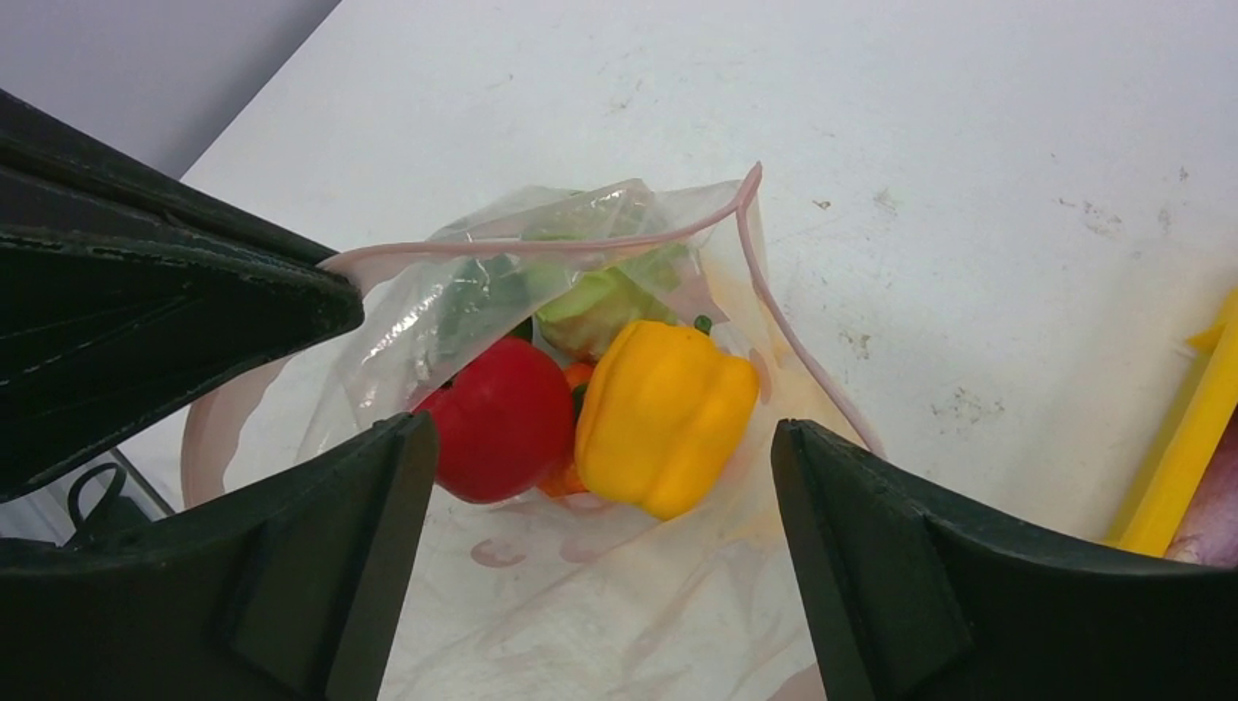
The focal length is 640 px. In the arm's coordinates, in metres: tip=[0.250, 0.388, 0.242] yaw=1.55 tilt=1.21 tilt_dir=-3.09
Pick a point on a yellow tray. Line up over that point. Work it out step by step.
Yellow tray: pixel (1184, 446)
Where the gripper would land: (665, 487)
Offset right in the picture ≈ 0.225 m
Offset up in the picture ≈ 0.017 m
Picture right, in the arm's axes = (cos(yaw), sin(yaw)) = (cos(1.55), sin(1.55)) = (0.021, 1.000)
Picture up, in the arm's axes = (-sin(yaw), cos(yaw)) = (-1.000, 0.021)
Move = offset right × picture right + offset up × picture up = 0.225 × (0.021, 1.000) + 0.017 × (-1.000, 0.021) = (-0.012, 0.225) m
Goal = tip + move = (0.250, 0.388) + (-0.012, 0.225) = (0.238, 0.613) m
Distance to move = √((-0.012)² + 0.225²) = 0.225 m
Already lined up (within 0.02 m)? 0.225 ≥ 0.02, so no
